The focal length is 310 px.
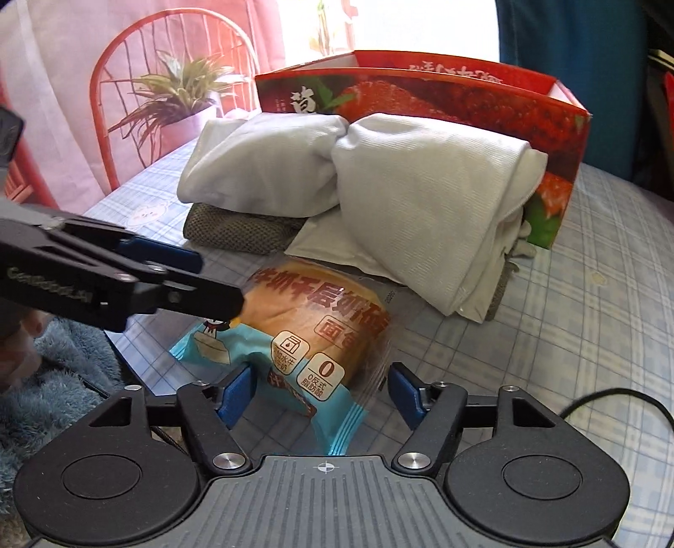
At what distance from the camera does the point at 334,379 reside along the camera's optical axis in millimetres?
126

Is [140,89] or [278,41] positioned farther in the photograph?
[278,41]

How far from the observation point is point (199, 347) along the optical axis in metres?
0.162

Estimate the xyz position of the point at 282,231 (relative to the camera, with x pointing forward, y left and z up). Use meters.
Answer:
(0.252, 0.032, 0.052)

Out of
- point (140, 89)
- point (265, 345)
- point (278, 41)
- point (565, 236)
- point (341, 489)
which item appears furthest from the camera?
point (278, 41)

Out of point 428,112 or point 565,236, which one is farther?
point 565,236

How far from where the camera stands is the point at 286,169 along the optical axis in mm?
207

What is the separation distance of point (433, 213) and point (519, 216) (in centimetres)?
9.4

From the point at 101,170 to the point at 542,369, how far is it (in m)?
0.678

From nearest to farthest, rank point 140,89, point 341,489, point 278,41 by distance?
point 341,489 → point 140,89 → point 278,41

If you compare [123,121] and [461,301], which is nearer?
[461,301]

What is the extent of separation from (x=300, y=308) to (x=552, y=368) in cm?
16.3

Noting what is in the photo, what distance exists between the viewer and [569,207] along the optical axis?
0.263 m

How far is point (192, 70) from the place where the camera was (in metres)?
0.489

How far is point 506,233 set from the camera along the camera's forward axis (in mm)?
185

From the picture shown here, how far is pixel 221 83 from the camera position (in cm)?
56.0

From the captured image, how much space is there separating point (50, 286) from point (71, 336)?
19.7cm

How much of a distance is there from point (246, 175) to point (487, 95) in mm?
190

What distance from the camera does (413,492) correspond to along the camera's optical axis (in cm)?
4.6

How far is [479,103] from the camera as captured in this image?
0.177m

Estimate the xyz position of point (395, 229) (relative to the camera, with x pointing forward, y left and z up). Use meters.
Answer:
(0.172, -0.042, 0.037)

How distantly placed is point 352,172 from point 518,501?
0.604 feet

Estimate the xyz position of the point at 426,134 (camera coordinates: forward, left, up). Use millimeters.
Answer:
(160, -61, 93)
